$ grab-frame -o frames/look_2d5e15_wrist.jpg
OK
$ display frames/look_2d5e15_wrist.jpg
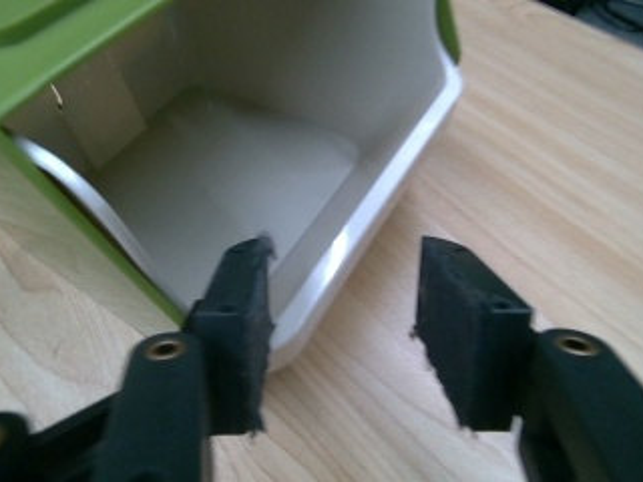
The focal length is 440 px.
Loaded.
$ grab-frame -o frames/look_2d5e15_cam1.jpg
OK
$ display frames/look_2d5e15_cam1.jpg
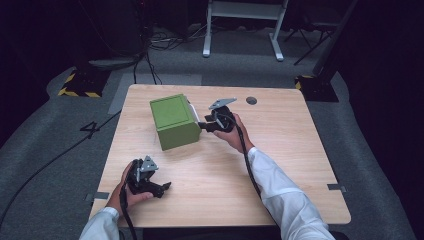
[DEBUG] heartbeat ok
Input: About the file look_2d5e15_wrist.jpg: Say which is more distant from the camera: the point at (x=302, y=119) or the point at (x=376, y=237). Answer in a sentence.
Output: Checking the point at (x=302, y=119) against the point at (x=376, y=237), the farther from the camera turns out to be the point at (x=302, y=119).
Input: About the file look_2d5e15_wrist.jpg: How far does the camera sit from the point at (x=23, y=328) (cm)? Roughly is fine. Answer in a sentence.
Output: The distance between the lens and the point at (x=23, y=328) is 18 centimeters.
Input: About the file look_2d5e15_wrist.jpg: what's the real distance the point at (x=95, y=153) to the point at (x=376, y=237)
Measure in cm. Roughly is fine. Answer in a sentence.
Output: A straight line from the point at (x=95, y=153) to the point at (x=376, y=237) would be 15 centimeters long.
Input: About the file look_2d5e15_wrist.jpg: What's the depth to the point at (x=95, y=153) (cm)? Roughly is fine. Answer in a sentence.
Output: In camera coordinates, the point at (x=95, y=153) has a depth of 22 centimeters.
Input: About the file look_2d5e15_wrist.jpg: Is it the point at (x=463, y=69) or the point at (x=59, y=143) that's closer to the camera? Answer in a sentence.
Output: Between the point at (x=463, y=69) and the point at (x=59, y=143), the one more in the foreground is the point at (x=59, y=143).
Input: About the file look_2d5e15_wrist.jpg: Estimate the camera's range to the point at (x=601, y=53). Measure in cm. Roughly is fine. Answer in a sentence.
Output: The picture puts the point at (x=601, y=53) at a depth of 27 centimeters.
